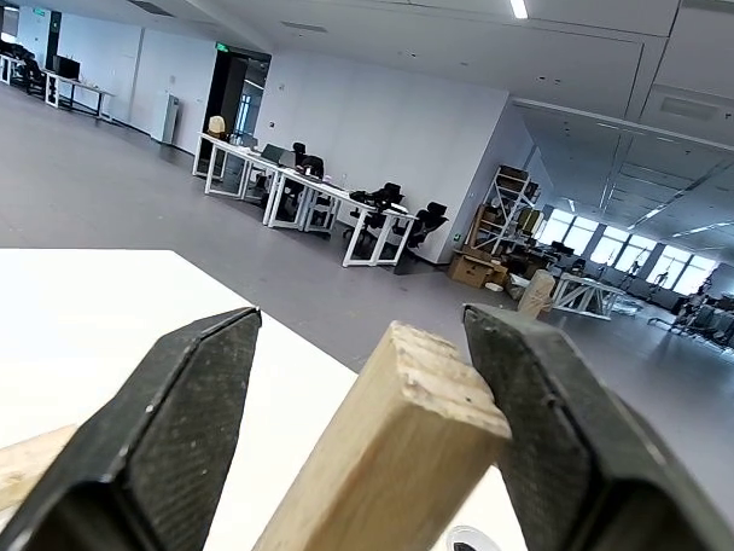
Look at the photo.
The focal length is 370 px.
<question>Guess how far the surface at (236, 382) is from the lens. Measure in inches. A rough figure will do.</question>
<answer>3 inches</answer>
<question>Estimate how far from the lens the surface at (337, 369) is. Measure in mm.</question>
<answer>499 millimetres</answer>
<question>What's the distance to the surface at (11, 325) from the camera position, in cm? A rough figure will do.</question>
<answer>37 centimetres</answer>
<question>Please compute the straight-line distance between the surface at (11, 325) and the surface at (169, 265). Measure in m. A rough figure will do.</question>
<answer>0.28 metres</answer>
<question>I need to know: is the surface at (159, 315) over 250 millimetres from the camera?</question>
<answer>yes</answer>
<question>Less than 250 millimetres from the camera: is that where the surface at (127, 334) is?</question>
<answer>no</answer>
